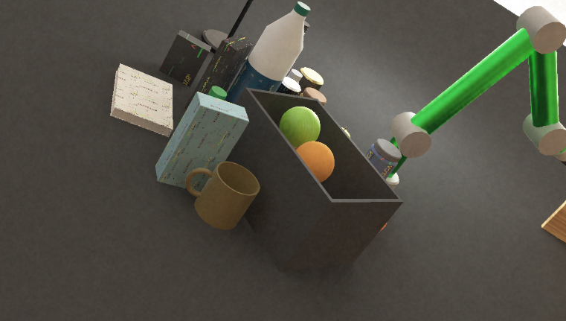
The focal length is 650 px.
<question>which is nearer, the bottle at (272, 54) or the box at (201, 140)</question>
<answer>the box</answer>
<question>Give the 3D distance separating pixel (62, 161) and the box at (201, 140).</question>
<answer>about 0.227 m</answer>
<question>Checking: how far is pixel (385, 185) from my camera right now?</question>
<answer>about 1.202 m</answer>
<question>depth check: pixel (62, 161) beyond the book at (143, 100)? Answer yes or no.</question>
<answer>no</answer>
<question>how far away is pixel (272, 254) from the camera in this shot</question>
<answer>about 1.134 m</answer>
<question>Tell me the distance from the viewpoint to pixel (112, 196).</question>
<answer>about 1.043 m</answer>
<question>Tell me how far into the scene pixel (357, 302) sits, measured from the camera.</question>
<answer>about 1.170 m</answer>
